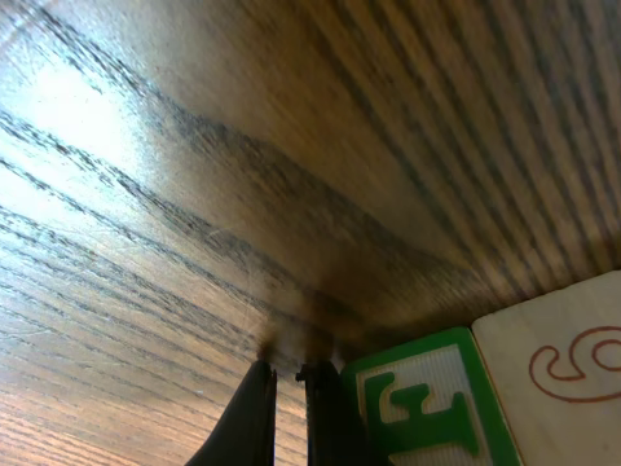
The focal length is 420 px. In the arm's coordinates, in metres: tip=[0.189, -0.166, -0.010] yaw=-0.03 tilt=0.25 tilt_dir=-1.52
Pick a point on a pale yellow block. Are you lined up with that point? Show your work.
Pale yellow block: at (615, 416)
Spot straight below the gripper: (283, 372)
Offset right in the image ≈ 0.051 m
Offset up in the image ≈ 0.025 m (measured parallel to the ground, though from here the point appears below the landing spot)
Image right, in the arm's axes = (cos(yaw), sin(yaw)) = (cos(-0.03), sin(-0.03)) = (1.000, -0.030)
Image up, in the arm's axes = (-sin(yaw), cos(yaw)) = (0.030, 1.000)
Move = offset right * image right + offset up * image up = 0.051 * (1.000, -0.030) + 0.025 * (0.030, 1.000) = (0.052, 0.023) m
New position = tip + move = (0.189, -0.166) + (0.052, 0.023) = (0.241, -0.143) m
Length of the move = sqrt(0.052^2 + 0.023^2) = 0.057 m
Lined up (within 0.02 m)? 0.057 >= 0.02, so no
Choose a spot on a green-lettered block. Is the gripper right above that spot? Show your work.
Green-lettered block: at (419, 388)
Spot straight below the gripper: (283, 372)
Offset right in the image ≈ 0.026 m
Offset up in the image ≈ 0.013 m (measured parallel to the ground, though from here the point appears below the landing spot)
Image right, in the arm's axes = (cos(yaw), sin(yaw)) = (cos(-0.03), sin(-0.03)) = (1.000, -0.030)
Image up, in the arm's axes = (-sin(yaw), cos(yaw)) = (0.030, 1.000)
Move = offset right * image right + offset up * image up = 0.026 * (1.000, -0.030) + 0.013 * (0.030, 1.000) = (0.026, 0.012) m
New position = tip + move = (0.189, -0.166) + (0.026, 0.012) = (0.215, -0.154) m
Length of the move = sqrt(0.026^2 + 0.012^2) = 0.029 m
Lined up (within 0.02 m)? 0.029 >= 0.02, so no
